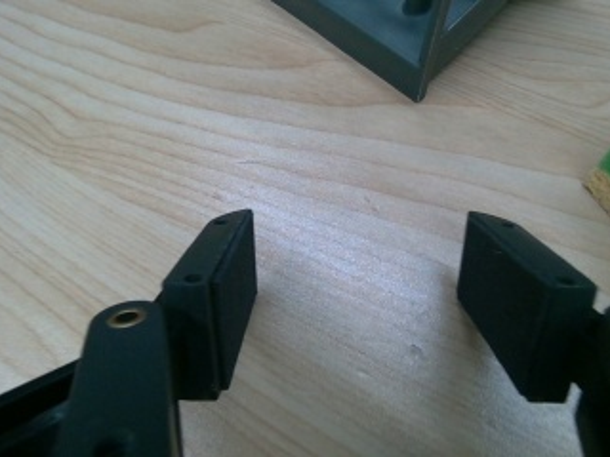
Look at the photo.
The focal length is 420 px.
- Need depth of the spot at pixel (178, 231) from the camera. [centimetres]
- Depth: 12.2 cm.
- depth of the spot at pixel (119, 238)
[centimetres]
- Roughly 12.2 cm.
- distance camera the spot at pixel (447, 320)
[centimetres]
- Maybe 10.2 cm.
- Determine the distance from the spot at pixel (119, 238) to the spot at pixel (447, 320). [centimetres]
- Roughly 9.4 cm.
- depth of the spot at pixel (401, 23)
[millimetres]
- It's roughly 136 mm from the lens.
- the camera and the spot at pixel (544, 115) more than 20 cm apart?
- no
